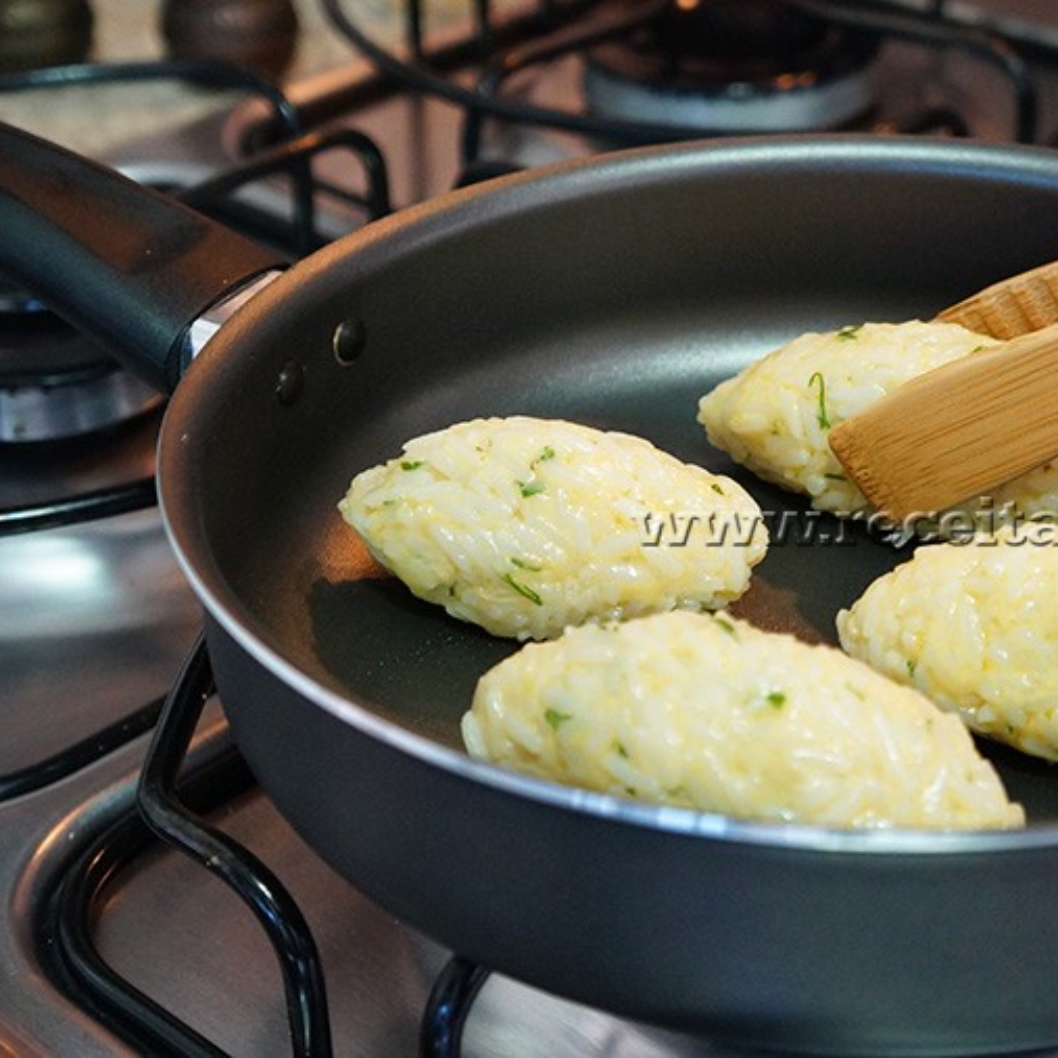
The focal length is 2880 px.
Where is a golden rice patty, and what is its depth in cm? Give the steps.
Position in the image: (733, 729)
Edge pixels: (481, 687), (994, 773)
Size in pixels = √((994 - 481)² + (773 - 687)²) = 520 px
Real size ≈ 8.2 cm
Distance from the camera = focal length × real size / size in pixels = 2880 × 8.2 / 520 = 45.4 cm
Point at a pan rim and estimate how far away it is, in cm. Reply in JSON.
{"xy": [758, 829], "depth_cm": 39.9}
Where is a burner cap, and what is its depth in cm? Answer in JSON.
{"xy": [11, 372], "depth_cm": 59.0}
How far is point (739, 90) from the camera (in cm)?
70.5
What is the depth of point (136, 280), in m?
0.51
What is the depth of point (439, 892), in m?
0.43
